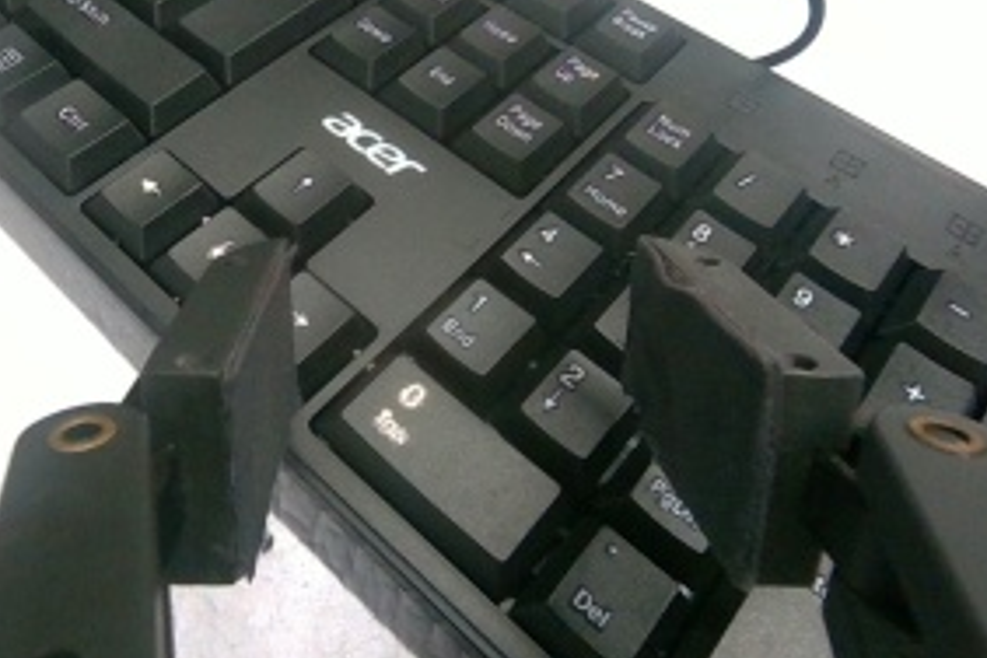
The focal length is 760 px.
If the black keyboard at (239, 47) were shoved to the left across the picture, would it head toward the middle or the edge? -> the edge
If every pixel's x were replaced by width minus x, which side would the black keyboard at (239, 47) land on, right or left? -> right
